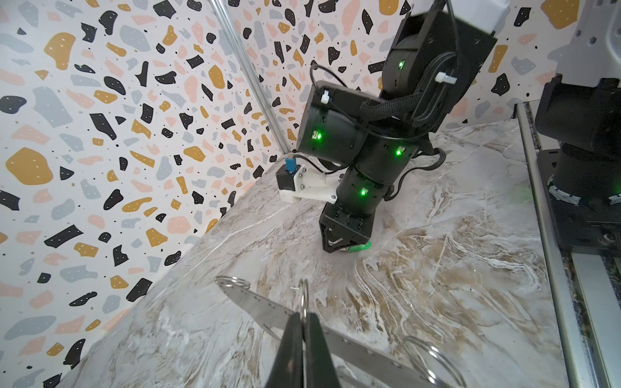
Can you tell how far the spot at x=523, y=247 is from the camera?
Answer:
0.281m
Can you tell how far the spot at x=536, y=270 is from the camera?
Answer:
0.256m
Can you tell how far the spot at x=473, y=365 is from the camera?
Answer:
0.216m
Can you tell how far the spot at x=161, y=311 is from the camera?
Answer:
0.459m
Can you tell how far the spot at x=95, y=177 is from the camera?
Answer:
0.494m
